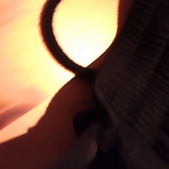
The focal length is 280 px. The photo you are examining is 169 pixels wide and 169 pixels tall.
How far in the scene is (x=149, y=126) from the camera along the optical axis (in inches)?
6.99

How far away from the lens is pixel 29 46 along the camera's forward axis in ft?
0.53

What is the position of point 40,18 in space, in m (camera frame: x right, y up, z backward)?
(-0.025, 0.038, -0.164)

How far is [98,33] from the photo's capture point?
0.17 meters

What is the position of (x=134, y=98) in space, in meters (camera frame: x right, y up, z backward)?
(0.032, -0.009, -0.178)

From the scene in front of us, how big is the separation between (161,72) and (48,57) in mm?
75

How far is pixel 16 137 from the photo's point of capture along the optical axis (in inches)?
6.20

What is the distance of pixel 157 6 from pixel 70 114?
0.09 meters

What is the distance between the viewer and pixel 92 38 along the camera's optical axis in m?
0.17

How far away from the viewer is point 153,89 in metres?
0.18

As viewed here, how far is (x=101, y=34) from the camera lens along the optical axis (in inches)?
6.85

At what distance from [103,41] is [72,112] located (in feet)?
0.15

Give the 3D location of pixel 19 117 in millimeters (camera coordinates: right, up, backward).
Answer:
(-35, -18, -159)

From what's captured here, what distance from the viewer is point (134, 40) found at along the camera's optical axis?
18.1 centimetres

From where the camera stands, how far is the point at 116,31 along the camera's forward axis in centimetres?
17.7

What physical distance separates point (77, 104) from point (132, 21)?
66 mm

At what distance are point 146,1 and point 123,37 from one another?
0.097 feet

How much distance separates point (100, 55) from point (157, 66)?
0.04 metres
